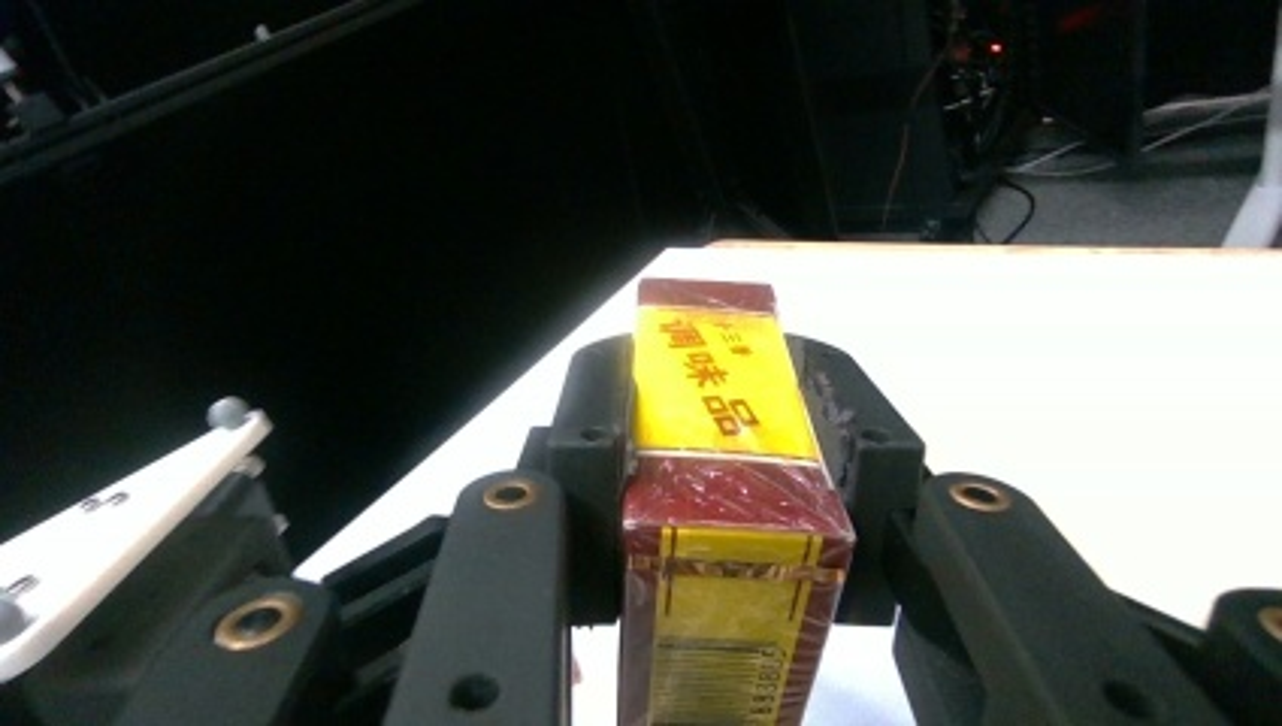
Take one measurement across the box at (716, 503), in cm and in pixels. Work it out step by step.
Actual size ≈ 2.4 cm
Edge pixels: (624, 501), (841, 506)
Size in the image = √((841 − 624)² + (506 − 501)²) = 217 px
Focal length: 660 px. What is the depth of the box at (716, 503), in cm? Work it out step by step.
Depth = focal length × actual size ÷ size in the image = 660 × 2.4 ÷ 217 = 7.3 cm
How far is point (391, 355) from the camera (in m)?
1.15
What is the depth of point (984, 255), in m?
0.48
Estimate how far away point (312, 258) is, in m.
1.04
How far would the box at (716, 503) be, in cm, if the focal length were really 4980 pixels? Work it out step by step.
Depth = focal length × actual size ÷ size in the image = 4980 × 2.4 ÷ 217 = 55.1 cm
